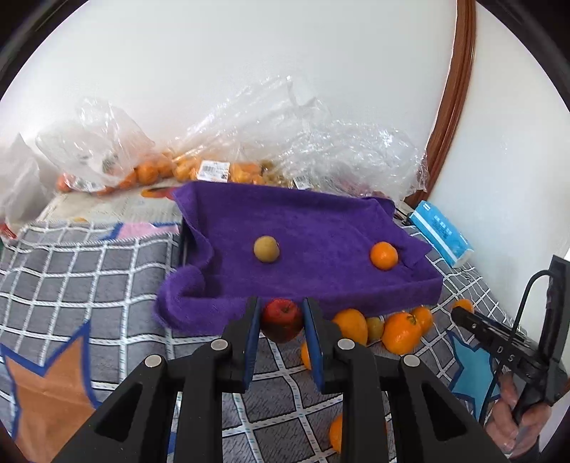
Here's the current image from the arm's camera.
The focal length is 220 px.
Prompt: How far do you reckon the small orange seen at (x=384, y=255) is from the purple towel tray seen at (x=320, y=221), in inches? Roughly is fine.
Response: 5

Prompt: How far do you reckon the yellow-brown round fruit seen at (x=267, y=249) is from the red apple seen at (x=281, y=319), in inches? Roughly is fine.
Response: 5

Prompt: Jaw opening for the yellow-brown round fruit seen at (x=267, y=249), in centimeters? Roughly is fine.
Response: 3

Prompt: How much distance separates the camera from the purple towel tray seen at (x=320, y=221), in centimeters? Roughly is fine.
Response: 34

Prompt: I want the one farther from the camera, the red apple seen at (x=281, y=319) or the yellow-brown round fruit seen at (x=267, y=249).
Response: yellow-brown round fruit

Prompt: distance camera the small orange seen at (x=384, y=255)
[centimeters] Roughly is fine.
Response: 27

